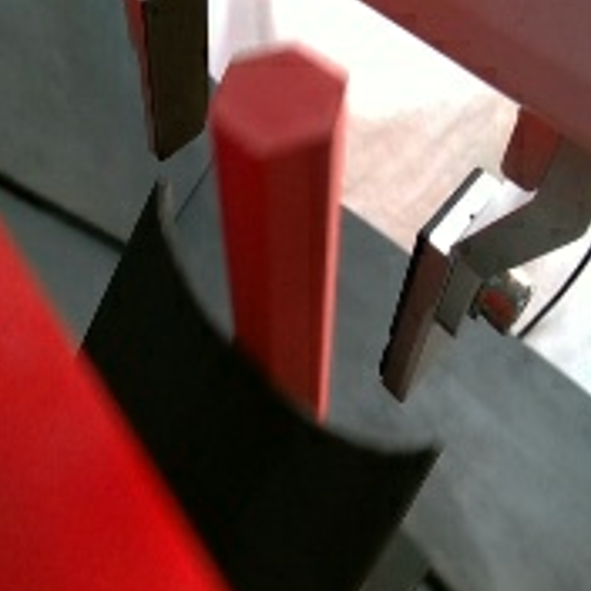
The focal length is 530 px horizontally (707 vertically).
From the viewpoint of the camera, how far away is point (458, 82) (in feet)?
2.055

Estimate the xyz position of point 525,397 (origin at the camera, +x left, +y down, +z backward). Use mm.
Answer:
(-180, 61, -427)

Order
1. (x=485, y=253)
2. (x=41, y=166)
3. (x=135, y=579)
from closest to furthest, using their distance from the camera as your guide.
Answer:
(x=135, y=579), (x=485, y=253), (x=41, y=166)

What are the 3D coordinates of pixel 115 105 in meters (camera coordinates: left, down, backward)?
(0.161, -0.127, -0.464)

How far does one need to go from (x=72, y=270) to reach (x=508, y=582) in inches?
12.32

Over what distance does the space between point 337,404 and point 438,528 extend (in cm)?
9.8

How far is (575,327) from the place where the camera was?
0.541 metres

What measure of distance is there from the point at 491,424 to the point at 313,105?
33.8 centimetres

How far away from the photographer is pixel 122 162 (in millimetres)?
462

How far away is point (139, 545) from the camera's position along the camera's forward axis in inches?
2.55

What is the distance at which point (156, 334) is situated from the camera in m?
0.176

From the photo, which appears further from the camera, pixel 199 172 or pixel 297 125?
pixel 199 172

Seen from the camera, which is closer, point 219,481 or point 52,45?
point 219,481

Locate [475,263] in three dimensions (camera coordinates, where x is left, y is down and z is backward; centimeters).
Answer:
(-3.2, -0.4, -9.9)

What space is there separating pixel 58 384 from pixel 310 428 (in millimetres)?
79

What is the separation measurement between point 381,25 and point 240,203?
0.621 m

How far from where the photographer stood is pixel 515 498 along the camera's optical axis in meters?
0.370

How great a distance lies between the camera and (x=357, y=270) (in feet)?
1.645

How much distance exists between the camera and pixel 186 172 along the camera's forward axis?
0.547m

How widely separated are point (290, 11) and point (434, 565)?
0.605 m

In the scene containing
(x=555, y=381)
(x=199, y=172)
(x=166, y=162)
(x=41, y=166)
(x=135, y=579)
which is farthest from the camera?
(x=199, y=172)

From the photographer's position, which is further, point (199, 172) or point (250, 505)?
point (199, 172)

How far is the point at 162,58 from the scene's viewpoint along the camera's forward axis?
14.5cm
